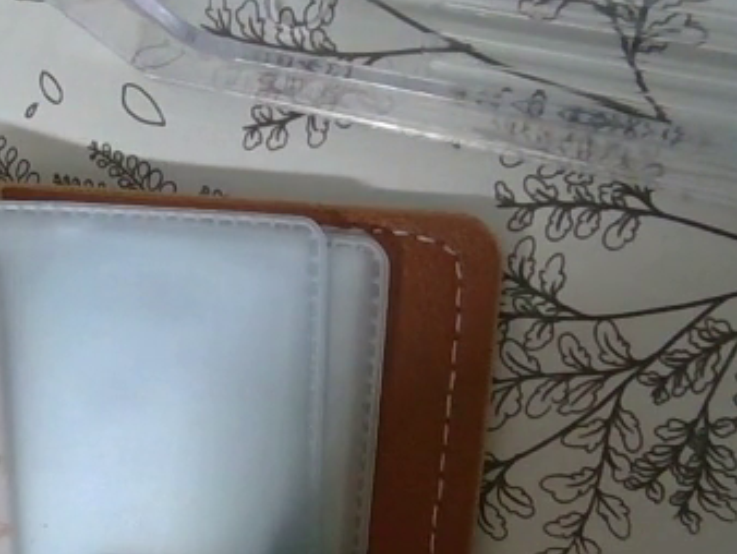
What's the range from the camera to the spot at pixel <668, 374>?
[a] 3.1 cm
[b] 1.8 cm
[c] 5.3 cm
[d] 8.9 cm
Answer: d
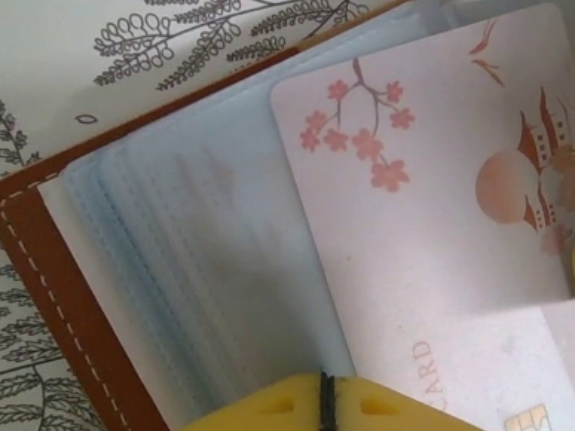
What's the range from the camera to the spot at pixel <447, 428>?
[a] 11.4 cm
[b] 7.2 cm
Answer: b
